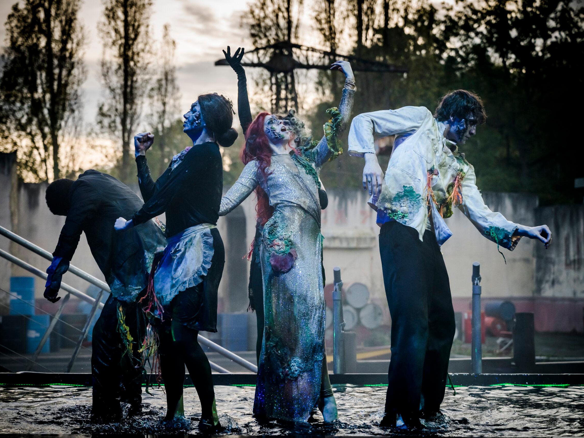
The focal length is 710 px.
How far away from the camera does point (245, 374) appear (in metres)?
6.19

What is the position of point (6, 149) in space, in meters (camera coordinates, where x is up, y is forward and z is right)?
(2.56, 26.07, -10.52)

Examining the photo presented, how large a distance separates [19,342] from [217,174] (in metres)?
10.4

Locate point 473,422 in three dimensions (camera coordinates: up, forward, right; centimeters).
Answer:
(-124, 433, 110)

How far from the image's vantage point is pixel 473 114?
14.7ft

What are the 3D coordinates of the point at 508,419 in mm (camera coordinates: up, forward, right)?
(-1253, 4449, 1357)

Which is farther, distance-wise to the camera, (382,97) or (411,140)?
(382,97)

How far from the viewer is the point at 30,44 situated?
2622cm

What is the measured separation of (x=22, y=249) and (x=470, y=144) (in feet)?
74.5

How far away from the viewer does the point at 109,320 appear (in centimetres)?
465

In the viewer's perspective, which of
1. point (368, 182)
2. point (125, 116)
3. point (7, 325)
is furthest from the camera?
point (125, 116)

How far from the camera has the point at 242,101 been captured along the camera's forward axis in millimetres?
5087

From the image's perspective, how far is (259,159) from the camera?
4.64 meters

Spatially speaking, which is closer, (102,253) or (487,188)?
(102,253)

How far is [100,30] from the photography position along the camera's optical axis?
2775 centimetres

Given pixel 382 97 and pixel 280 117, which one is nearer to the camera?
pixel 280 117

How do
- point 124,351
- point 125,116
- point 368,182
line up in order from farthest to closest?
point 125,116 > point 124,351 > point 368,182

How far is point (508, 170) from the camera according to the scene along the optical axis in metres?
33.4

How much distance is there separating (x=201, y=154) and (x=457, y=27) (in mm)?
32576

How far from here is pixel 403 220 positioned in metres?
4.15

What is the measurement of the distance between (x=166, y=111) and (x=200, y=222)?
27.3 m

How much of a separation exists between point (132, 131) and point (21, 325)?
1605cm

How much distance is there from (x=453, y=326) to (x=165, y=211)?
190 cm
